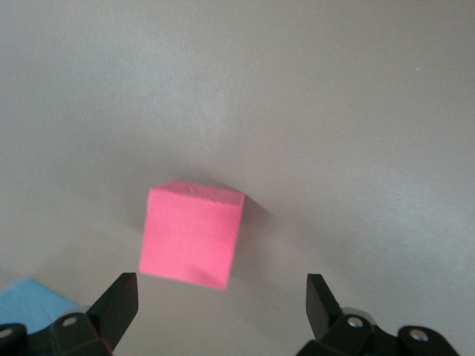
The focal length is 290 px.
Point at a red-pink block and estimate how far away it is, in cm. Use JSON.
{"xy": [191, 233], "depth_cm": 19.5}
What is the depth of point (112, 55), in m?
0.24
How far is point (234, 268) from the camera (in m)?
0.25
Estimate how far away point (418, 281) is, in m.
0.24
